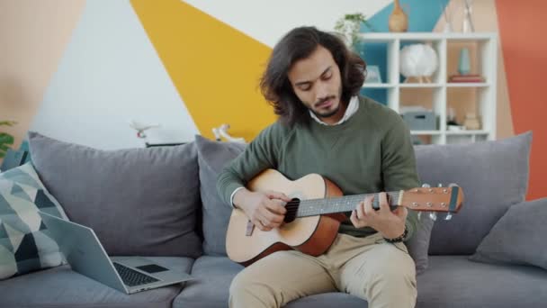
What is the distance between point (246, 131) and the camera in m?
3.83

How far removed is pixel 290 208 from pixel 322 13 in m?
2.37

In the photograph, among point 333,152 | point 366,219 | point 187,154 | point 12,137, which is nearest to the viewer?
point 366,219

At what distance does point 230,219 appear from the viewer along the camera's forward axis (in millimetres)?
1985

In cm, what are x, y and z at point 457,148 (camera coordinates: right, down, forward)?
(68, -2, 205)

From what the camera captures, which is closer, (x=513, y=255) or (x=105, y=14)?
(x=513, y=255)

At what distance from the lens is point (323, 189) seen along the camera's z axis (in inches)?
65.9

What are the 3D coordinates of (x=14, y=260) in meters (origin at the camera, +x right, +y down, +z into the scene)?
(-0.86, 0.36, 1.87)

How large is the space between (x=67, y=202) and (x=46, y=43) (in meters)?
1.94

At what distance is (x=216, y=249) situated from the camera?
2121mm

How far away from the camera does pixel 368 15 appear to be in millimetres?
3834

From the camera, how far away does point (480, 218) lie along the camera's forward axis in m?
1.98

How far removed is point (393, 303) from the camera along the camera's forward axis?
55.1 inches

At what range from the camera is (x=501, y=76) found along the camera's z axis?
385 centimetres

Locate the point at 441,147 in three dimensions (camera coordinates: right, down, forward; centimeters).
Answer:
(62, -2, 207)

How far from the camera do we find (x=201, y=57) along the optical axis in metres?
3.78

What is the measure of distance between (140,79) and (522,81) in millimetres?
2599

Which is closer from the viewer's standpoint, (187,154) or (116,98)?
(187,154)

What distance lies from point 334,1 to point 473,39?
0.95 m

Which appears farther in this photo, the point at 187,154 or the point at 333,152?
the point at 187,154

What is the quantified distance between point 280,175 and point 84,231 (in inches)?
25.7

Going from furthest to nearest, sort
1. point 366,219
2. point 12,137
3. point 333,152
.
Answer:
point 12,137 > point 333,152 > point 366,219

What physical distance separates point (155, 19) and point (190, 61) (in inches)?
14.3
